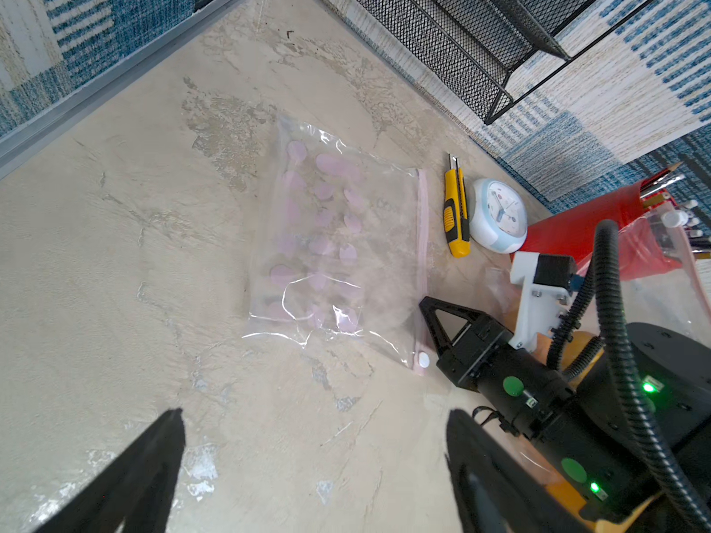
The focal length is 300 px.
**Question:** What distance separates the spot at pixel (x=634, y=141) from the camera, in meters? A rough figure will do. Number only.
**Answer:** 0.50

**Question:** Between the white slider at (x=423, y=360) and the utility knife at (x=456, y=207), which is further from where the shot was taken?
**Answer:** utility knife

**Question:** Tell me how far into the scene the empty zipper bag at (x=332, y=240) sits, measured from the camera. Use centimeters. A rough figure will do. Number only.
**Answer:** 35

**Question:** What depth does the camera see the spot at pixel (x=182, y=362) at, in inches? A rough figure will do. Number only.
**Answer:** 10

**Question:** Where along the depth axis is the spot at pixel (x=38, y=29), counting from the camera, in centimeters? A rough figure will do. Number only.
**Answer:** 22

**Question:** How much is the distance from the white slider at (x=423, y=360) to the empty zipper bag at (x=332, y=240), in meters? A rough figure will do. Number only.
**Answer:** 0.17

